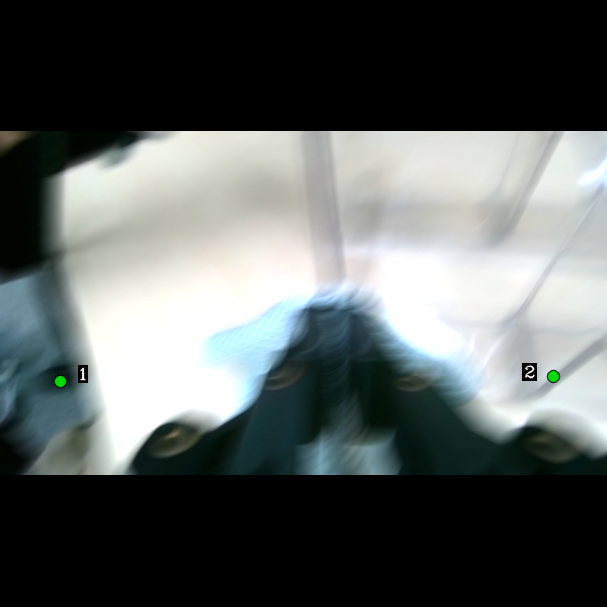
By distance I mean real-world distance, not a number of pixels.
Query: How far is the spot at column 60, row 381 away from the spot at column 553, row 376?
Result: 113.8 centimetres
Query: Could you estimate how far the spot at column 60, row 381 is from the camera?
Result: 90.2 centimetres
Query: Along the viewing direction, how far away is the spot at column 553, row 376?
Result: 13.6 centimetres
